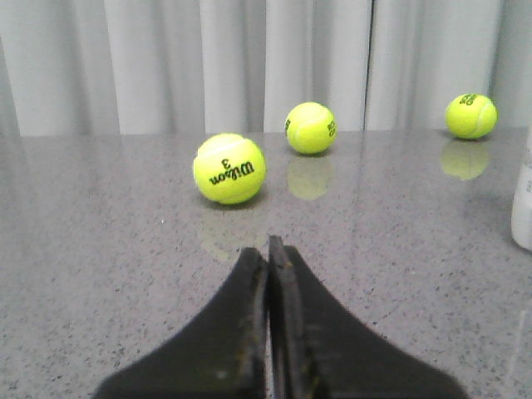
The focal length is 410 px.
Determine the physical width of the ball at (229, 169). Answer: It's about 7.0 centimetres across.
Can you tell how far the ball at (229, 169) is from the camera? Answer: About 37.3 centimetres.
